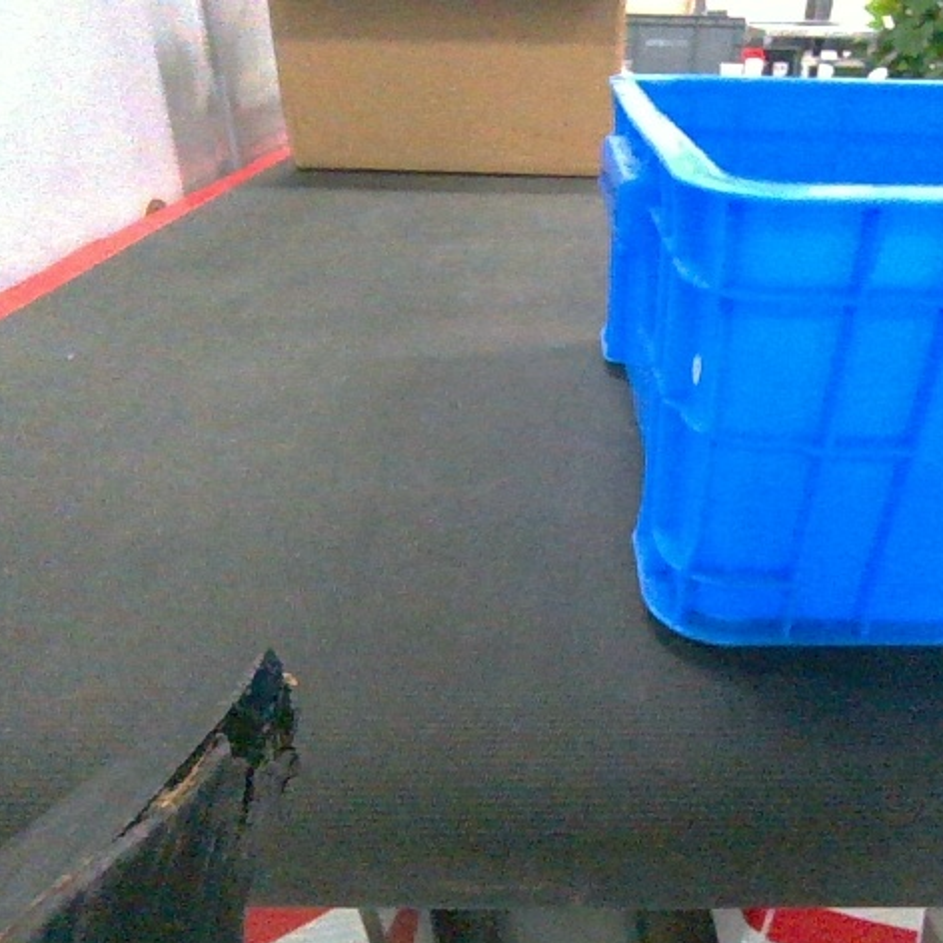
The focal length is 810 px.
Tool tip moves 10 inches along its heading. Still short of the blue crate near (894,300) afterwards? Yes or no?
no
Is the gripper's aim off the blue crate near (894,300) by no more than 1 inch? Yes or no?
no
